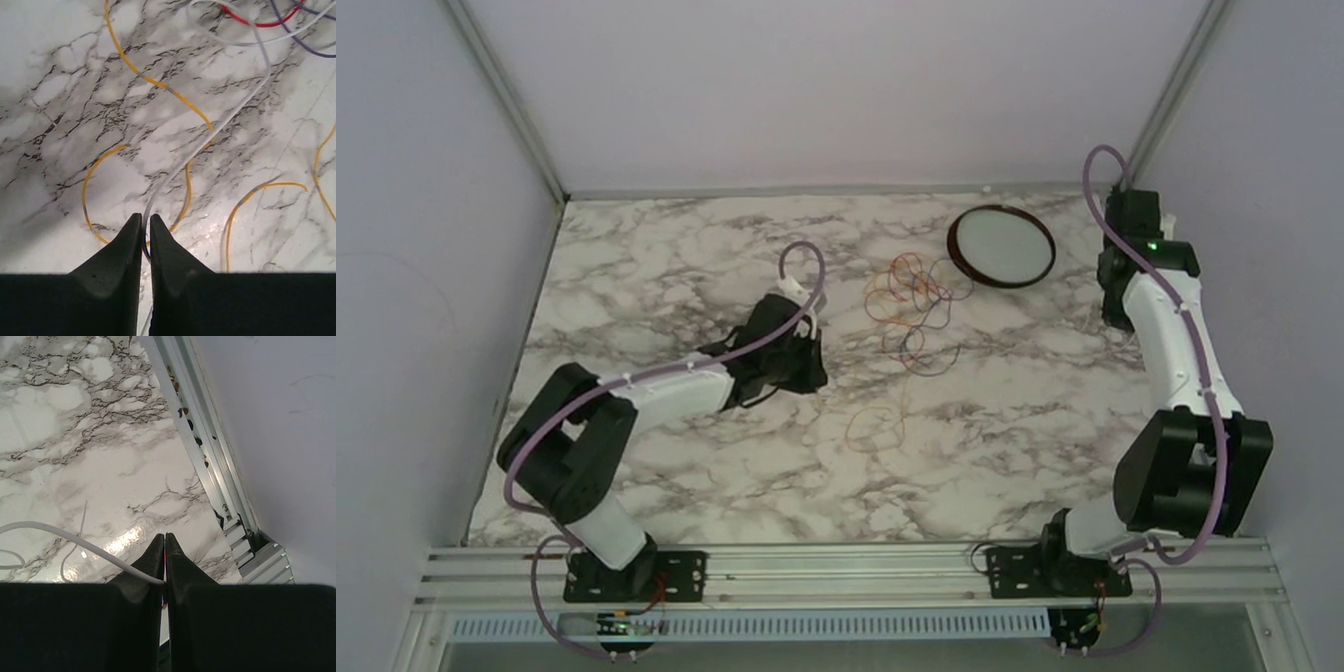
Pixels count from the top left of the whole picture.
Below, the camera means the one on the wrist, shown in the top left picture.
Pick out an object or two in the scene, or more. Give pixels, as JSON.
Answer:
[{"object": "thin white strand", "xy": [217, 128]}]

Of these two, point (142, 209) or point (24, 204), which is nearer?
point (24, 204)

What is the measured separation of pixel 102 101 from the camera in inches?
6.71

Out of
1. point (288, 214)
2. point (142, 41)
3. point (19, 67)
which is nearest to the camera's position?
point (19, 67)

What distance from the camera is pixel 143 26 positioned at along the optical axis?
6.91 inches

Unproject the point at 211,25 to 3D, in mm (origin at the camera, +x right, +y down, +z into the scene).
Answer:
(25, -81, 191)

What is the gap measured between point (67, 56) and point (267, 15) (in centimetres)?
12.4

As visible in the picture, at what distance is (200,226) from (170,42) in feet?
0.353

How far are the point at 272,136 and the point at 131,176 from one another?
96mm

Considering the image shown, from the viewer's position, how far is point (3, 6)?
149mm

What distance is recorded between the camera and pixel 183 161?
7.55 inches

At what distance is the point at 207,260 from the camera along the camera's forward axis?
204 millimetres

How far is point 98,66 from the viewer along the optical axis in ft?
0.551

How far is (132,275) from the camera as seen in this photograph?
7.9 cm

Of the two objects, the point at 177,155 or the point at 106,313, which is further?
the point at 177,155

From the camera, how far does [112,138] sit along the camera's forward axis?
174 millimetres

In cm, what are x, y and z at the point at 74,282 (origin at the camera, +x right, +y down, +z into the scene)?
(-1.0, 1.2, 3.3)
